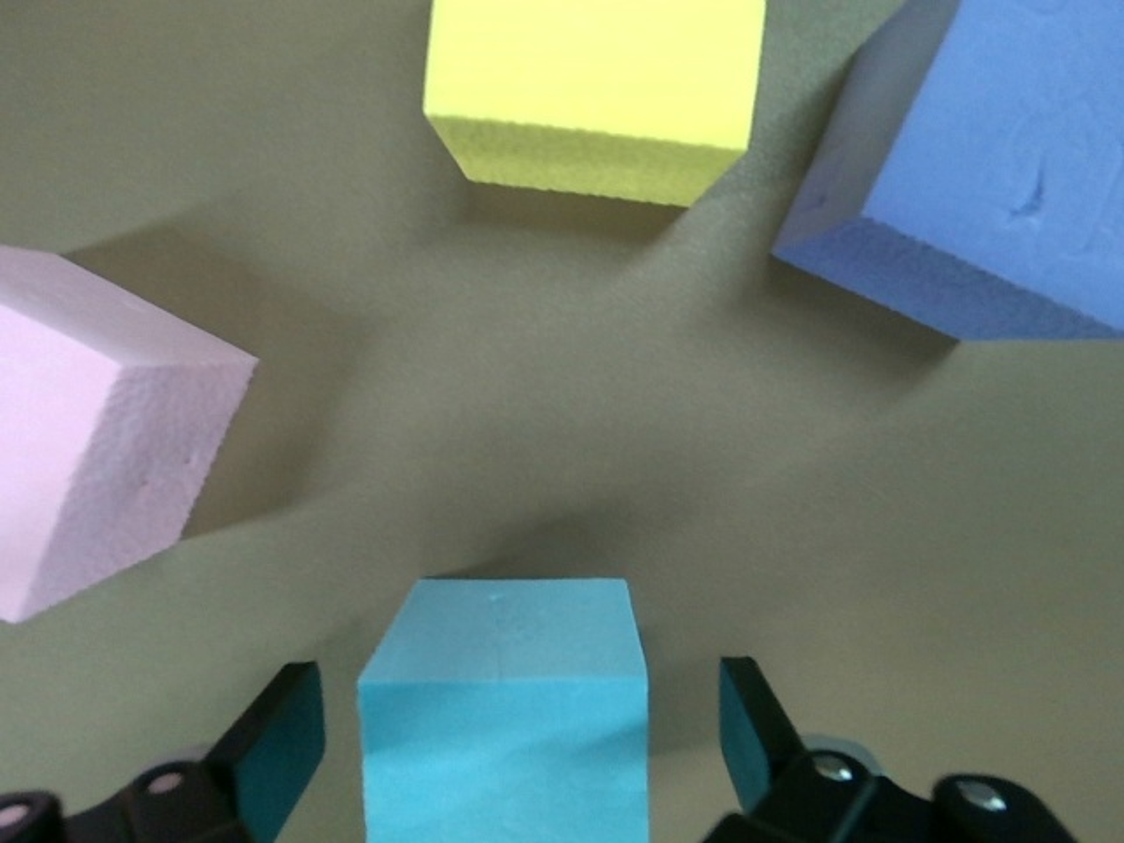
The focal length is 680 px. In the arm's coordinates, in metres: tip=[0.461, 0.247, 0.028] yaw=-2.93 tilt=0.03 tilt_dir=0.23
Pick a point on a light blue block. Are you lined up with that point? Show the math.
Light blue block: at (504, 705)
Spot straight below the gripper: (521, 671)
Gap right in the picture ≈ -0.001 m
Gap up in the picture ≈ 0.005 m (as if seen from straight overhead; perspective puts the point's pixel below the landing spot)
Picture right, in the arm's axes = (cos(yaw), sin(yaw)) = (cos(-2.93), sin(-2.93)) = (-0.978, -0.210)
Picture up, in the arm's axes = (-sin(yaw), cos(yaw)) = (0.210, -0.978)
Move = gap right × picture right + gap up × picture up = -0.001 × (-0.978, -0.210) + 0.005 × (0.210, -0.978) = (0.002, -0.005) m
New position = tip + move = (0.461, 0.247) + (0.002, -0.005) = (0.463, 0.242) m
Length of the move = √(0.002² + (-0.005)²) = 0.005 m
Lined up (within 0.02 m)? 0.005 < 0.02, so yes
